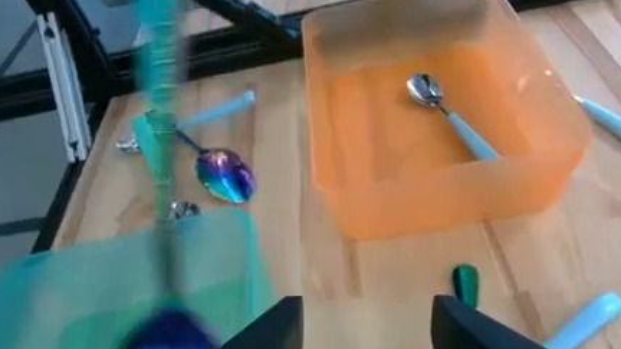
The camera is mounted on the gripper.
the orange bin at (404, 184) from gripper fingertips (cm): 21.1
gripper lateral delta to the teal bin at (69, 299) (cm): left by 21.3
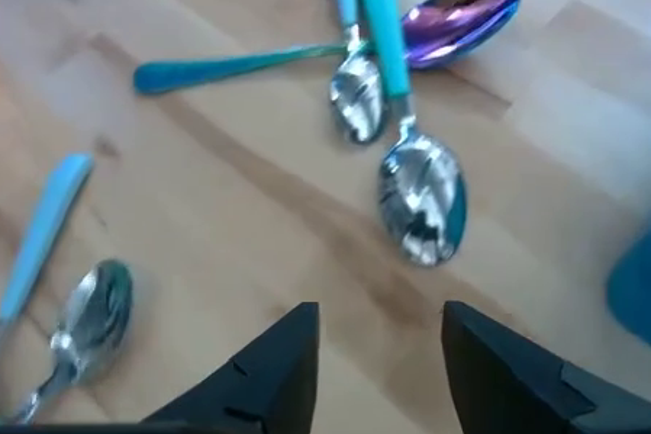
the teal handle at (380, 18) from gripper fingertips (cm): 19.1
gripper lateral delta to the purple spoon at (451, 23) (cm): right by 3.9
